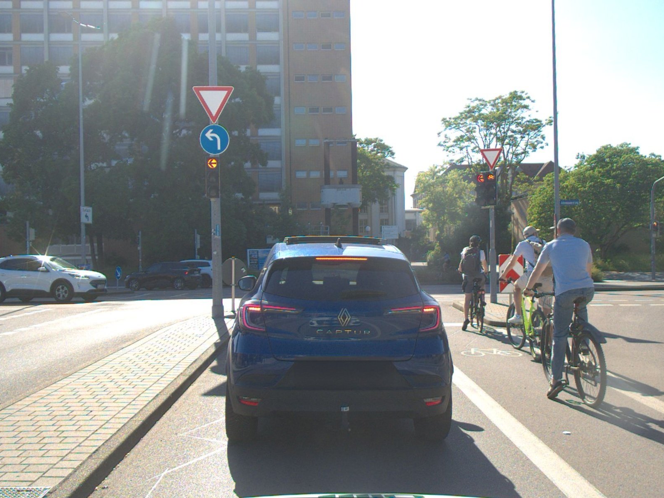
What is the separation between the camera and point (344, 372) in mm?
4904

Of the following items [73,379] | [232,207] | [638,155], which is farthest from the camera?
[232,207]

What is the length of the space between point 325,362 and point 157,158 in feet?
157

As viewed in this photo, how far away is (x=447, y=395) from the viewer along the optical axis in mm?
4979

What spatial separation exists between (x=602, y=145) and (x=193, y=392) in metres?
45.2

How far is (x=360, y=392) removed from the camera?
188 inches

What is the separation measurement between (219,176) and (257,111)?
6.26 m

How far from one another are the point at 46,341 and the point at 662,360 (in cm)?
978

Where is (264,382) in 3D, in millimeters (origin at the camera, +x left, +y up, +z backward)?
(488, -915, -4846)

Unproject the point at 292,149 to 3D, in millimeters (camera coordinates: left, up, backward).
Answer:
(4671, 11241, -79474)

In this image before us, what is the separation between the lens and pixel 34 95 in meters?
49.9

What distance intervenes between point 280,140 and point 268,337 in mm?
75993

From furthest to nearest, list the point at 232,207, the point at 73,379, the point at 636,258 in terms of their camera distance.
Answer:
1. the point at 232,207
2. the point at 636,258
3. the point at 73,379

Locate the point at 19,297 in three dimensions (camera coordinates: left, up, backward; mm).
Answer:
(11270, -1663, -24226)

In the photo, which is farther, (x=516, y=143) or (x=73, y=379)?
(x=516, y=143)

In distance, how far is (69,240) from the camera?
58.3 m

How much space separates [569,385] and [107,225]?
1878 inches

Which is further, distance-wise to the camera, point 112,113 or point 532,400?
point 112,113

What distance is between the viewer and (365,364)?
4.86 metres

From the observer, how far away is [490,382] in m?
7.65

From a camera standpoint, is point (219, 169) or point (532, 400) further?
point (219, 169)

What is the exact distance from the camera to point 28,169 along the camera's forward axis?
50.4 m

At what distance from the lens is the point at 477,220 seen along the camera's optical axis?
129 ft
